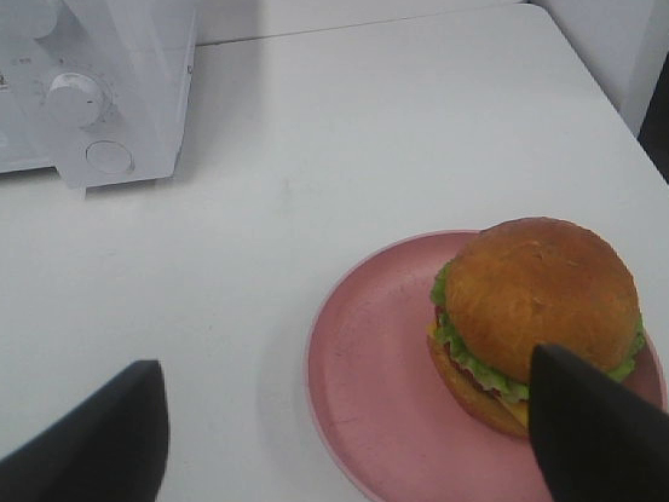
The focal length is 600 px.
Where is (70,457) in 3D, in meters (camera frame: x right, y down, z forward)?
(-0.035, 0.027, 0.082)

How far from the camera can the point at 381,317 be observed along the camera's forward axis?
420mm

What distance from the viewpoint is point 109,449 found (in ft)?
0.30

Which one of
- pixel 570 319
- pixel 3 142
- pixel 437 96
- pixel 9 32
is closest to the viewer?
pixel 570 319

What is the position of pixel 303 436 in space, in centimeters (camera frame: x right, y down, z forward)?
(-1.9, 11.5, 37.9)

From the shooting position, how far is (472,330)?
332 mm

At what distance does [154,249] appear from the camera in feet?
1.62

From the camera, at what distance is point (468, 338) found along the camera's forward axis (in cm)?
33.4

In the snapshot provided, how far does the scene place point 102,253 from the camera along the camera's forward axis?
49.8cm

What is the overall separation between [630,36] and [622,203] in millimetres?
164

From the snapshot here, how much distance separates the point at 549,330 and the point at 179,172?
0.37m

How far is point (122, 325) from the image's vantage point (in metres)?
0.45

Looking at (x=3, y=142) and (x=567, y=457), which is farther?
(x=3, y=142)

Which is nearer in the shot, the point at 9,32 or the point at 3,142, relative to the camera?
the point at 9,32

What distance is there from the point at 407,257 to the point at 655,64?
30.0 centimetres

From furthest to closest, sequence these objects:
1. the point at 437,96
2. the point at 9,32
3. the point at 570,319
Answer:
1. the point at 437,96
2. the point at 9,32
3. the point at 570,319

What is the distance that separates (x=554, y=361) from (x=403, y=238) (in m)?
0.37

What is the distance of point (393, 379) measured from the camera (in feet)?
1.28

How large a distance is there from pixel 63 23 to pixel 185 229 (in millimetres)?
176

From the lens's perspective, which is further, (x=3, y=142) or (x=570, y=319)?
(x=3, y=142)

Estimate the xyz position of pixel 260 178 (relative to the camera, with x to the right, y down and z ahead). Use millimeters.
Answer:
(-66, -65, 539)

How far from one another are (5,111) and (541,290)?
1.356 ft

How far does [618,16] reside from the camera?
0.55 meters
